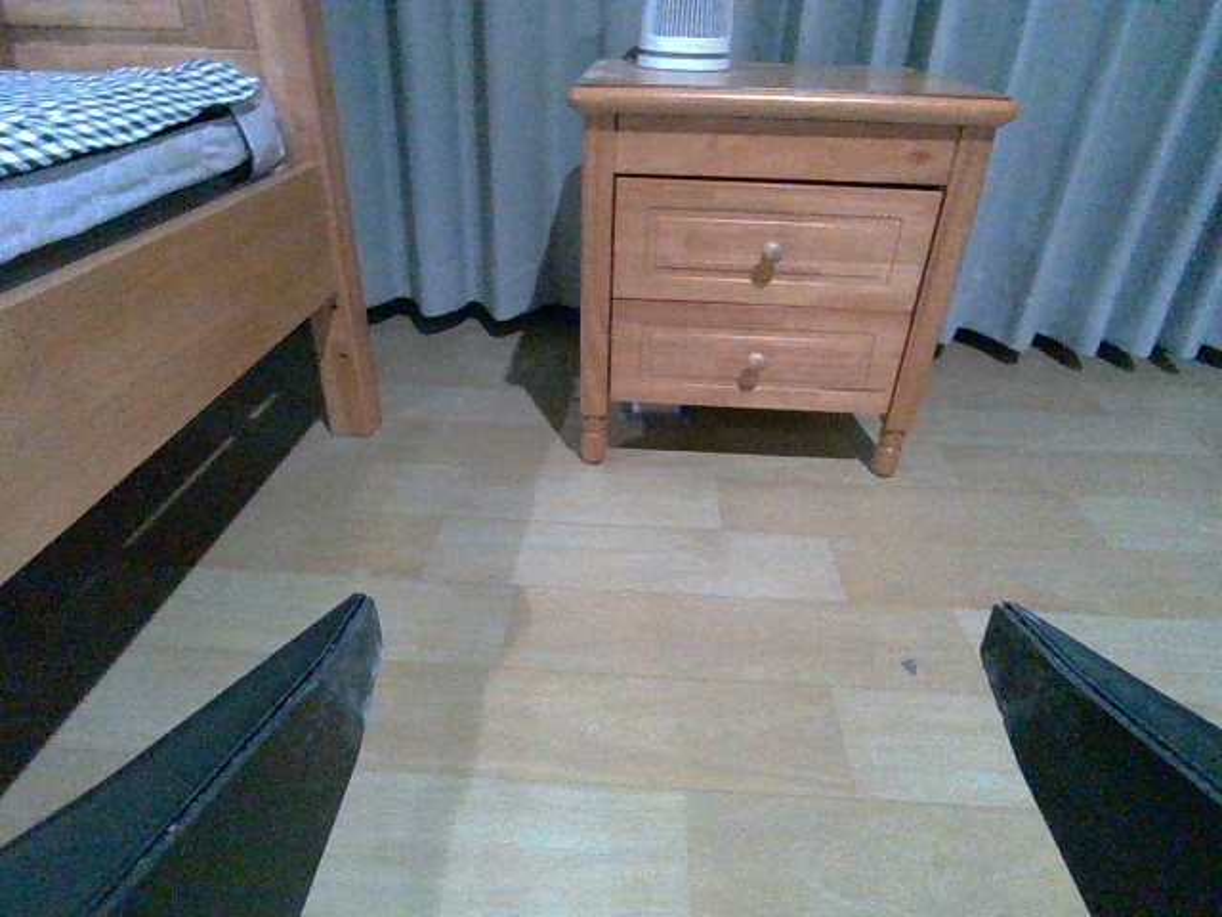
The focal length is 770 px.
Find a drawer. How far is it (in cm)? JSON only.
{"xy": [697, 239], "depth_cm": 89.1}
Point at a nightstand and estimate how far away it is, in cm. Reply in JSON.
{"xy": [778, 211], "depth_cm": 86.9}
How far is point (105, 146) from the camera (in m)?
0.616
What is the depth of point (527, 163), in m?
1.215
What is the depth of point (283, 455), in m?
1.087
